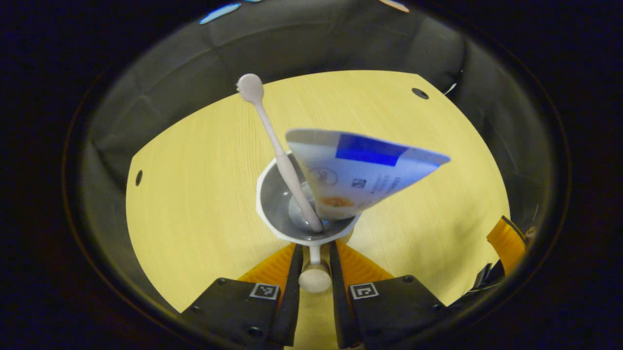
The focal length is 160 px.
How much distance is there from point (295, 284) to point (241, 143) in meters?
0.209

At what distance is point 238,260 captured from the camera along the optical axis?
0.504 feet

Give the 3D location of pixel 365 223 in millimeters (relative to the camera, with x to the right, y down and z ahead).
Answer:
(62, 61, 166)

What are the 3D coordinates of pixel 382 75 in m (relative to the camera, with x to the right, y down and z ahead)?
(0.163, -0.269, 0.258)

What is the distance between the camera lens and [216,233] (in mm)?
166

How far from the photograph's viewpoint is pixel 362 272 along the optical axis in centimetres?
7.9

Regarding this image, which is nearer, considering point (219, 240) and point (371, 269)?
point (371, 269)

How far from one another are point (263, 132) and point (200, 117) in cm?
17.3

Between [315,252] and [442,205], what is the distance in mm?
196

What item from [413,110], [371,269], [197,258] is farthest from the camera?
[413,110]

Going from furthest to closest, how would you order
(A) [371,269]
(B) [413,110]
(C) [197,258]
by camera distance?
(B) [413,110] → (C) [197,258] → (A) [371,269]

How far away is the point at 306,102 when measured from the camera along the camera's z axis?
0.745 ft

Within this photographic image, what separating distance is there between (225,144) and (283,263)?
0.676 ft

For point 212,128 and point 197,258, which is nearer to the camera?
point 197,258

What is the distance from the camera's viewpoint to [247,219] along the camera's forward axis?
0.565 feet

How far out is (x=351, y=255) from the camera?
0.331 feet

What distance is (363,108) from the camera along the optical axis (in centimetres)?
21.9

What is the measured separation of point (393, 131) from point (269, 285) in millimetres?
250

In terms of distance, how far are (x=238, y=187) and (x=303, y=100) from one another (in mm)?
184

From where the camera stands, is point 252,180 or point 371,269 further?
point 252,180

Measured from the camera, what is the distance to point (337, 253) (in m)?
0.104

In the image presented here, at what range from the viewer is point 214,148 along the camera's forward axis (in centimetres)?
20.7

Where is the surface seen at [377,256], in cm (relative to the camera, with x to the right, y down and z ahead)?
(7.7, 10.6, 15.0)
